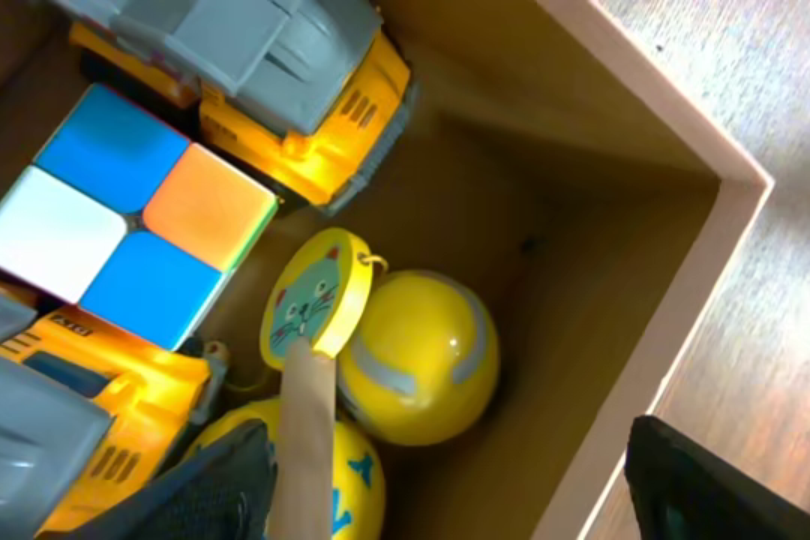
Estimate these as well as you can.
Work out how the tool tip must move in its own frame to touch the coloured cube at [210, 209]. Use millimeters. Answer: left by 63, up by 31 and forward by 50
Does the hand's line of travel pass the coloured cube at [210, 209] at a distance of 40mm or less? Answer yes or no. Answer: no
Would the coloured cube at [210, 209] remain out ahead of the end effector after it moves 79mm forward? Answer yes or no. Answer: no
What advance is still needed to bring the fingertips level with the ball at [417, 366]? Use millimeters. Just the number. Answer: 43
